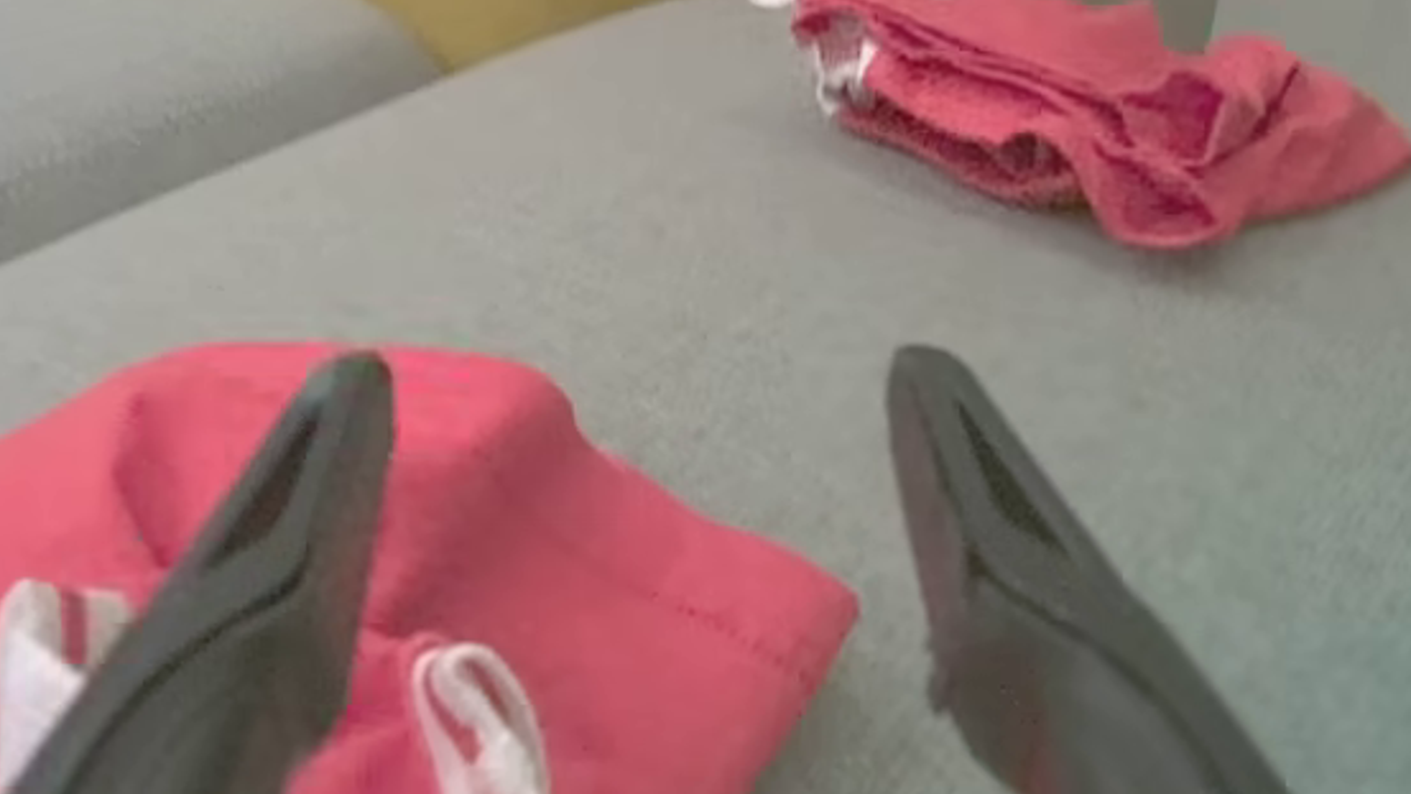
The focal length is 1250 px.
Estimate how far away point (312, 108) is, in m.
0.602
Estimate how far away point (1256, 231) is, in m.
0.359
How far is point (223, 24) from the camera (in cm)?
61.4
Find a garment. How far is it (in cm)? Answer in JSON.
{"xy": [1034, 90], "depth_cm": 33.9}
